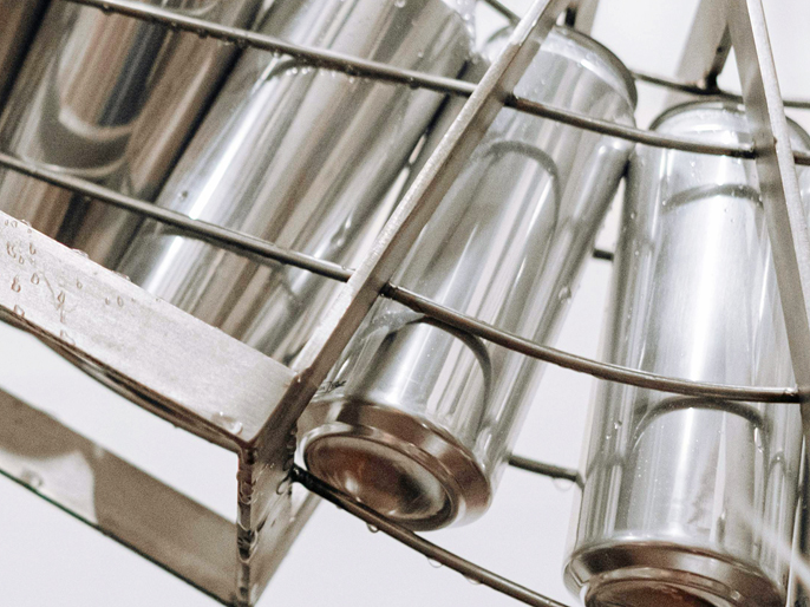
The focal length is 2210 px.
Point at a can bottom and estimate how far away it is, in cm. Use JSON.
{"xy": [394, 463], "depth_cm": 66.5}
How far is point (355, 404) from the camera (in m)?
0.654
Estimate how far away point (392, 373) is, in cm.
65.3
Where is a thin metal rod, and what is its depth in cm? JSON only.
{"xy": [246, 32], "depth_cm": 68.1}
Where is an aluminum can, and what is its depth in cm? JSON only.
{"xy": [488, 273], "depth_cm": 68.8}
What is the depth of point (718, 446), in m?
0.644
